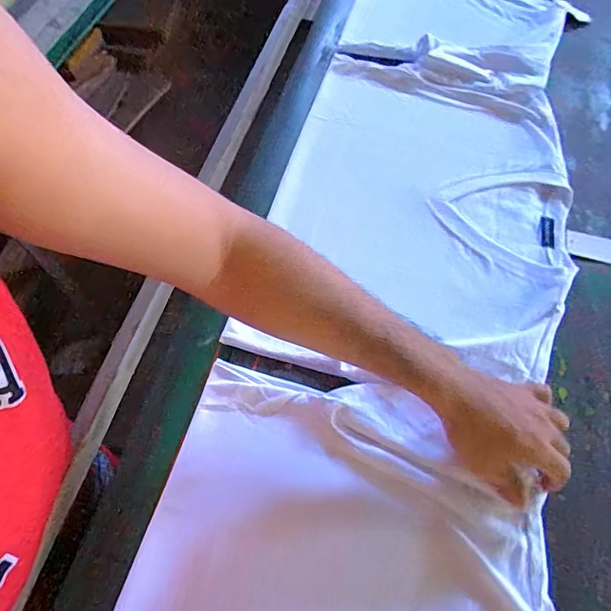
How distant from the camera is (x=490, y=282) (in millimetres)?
583

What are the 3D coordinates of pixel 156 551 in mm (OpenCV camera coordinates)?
(-139, 230, 440)

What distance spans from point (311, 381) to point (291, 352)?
4.0cm

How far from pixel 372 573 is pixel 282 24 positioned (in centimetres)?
88.4

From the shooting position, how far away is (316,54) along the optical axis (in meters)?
0.785

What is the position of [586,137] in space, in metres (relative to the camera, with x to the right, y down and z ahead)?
(0.429, -0.257, 0.720)

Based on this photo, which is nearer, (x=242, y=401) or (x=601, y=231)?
(x=242, y=401)

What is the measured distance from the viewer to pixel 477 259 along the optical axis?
599 mm

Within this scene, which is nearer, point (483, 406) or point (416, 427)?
point (483, 406)

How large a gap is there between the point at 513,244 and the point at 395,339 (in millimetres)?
293

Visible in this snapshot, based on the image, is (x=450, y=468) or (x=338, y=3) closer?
(x=450, y=468)

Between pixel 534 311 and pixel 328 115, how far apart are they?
414 millimetres

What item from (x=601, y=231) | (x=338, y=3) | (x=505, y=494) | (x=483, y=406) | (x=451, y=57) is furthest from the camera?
(x=338, y=3)

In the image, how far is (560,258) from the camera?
1.958ft

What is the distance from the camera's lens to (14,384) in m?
0.292

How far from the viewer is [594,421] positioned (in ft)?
1.650

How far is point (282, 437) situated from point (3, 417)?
26.2 centimetres

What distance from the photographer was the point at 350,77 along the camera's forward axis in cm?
75.5

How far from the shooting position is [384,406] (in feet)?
1.609

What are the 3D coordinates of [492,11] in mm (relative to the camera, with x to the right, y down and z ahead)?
(350, -551, 885)

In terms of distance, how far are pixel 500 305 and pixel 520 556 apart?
26.7 centimetres

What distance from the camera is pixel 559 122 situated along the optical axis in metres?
0.727

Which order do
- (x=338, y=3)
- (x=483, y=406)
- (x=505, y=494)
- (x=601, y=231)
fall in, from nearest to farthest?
(x=483, y=406) < (x=505, y=494) < (x=601, y=231) < (x=338, y=3)
